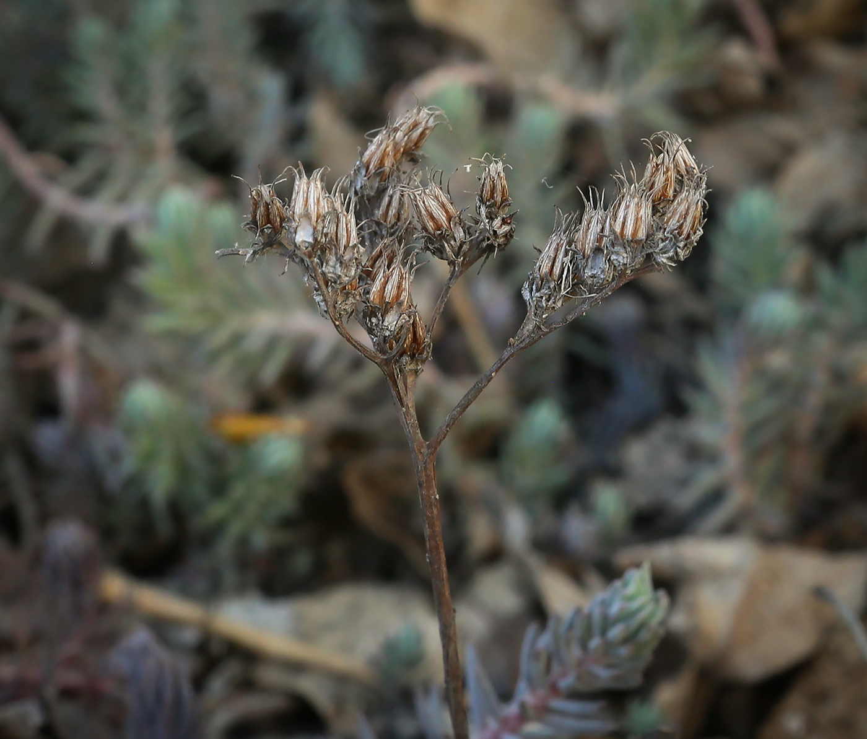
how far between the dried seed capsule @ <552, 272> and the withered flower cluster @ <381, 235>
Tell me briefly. ~1.5 cm
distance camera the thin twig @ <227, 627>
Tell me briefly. Roughly 14.5 cm.
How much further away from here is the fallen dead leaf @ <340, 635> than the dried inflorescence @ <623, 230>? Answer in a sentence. The fallen dead leaf @ <340, 635> is 4.8 cm farther back.
